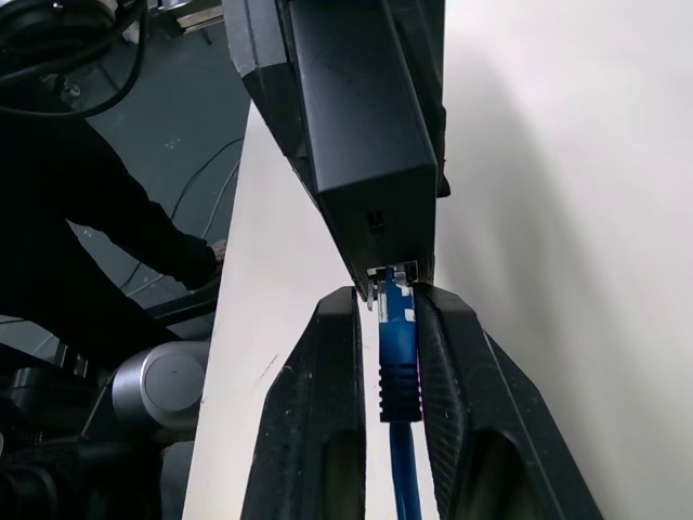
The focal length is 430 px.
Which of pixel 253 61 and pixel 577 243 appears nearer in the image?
pixel 253 61

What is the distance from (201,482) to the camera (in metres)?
0.20

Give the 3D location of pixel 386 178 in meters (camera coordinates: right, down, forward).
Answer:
(0.007, -0.013, 0.069)

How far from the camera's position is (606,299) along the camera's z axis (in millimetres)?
174

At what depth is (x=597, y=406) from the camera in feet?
0.51

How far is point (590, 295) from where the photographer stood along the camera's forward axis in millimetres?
176

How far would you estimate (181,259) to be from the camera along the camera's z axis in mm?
965

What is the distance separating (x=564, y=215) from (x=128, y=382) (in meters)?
0.36

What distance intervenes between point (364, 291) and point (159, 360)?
0.33 metres

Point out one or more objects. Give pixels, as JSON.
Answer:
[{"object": "blue cable", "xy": [399, 346]}]

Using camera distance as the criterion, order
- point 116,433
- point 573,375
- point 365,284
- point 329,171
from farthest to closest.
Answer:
point 116,433
point 573,375
point 365,284
point 329,171

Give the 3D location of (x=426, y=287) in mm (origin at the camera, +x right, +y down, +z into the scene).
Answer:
(18, 6, 93)

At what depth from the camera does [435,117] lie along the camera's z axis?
0.09 meters

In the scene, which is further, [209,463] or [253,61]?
[209,463]

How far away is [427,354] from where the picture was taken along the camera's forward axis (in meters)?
0.08

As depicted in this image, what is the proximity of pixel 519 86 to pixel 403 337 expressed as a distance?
212 millimetres

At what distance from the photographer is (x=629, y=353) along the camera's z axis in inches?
6.36

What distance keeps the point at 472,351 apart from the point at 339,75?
52 millimetres
